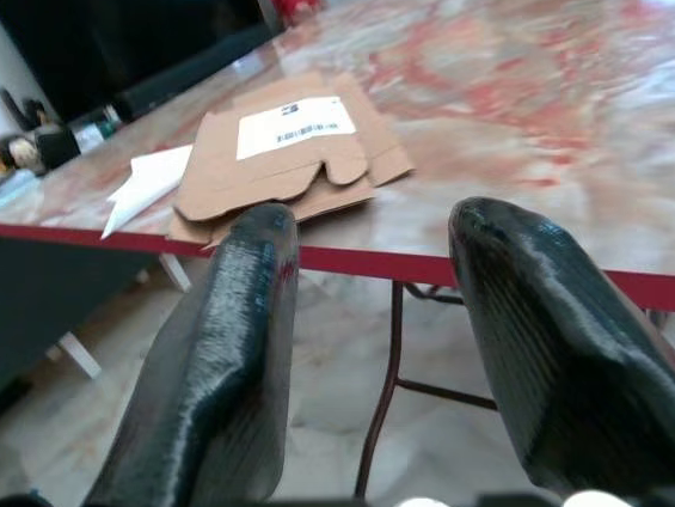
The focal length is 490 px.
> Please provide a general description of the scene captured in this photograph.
Two dark gripper fingers extend into view in front of a table with a marbled, reddish top and a red edge. Flattened brown cardboard bearing a white label rests on the table beside a white piece of material, with a dark screen in the background. Beneath the table, a dark metal leg and a pale floor are visible.
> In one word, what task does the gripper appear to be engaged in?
Grasping
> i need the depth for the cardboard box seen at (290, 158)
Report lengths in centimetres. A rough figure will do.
About 34 cm.
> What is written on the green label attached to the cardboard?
The label is white, not green.
